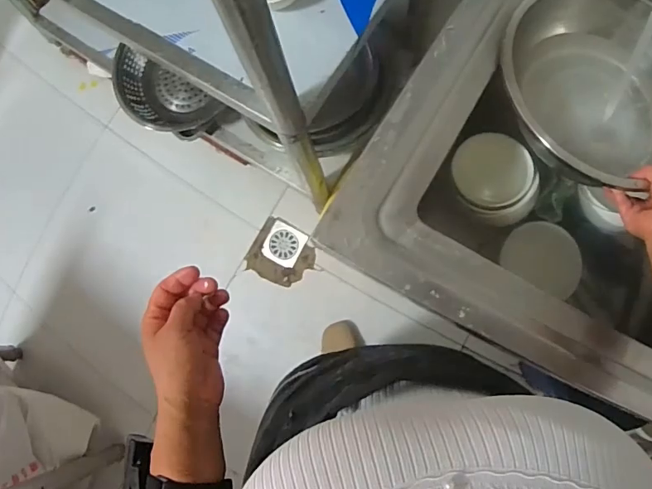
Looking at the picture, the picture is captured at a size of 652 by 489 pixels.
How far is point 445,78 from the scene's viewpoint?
53.3cm

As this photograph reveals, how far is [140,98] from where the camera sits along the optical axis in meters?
1.148

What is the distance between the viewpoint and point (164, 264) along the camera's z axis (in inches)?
53.50

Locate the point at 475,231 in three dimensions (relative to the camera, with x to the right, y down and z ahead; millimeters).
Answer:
(219, -16, 727)

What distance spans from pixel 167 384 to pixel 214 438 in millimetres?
58

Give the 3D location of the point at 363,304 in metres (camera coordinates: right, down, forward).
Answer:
(0.095, 0.156, 1.314)

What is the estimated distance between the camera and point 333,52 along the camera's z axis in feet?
2.399

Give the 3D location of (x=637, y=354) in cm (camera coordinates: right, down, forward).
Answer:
(40.0, 16.0, 57.1)

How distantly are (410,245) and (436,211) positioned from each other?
287 mm

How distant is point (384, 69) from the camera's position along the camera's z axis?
1066 mm

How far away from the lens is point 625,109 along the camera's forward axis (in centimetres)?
59.0

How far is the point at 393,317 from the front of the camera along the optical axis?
129.9 centimetres

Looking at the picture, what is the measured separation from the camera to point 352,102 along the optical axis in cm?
104.9

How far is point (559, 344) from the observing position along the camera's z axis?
18.84 inches
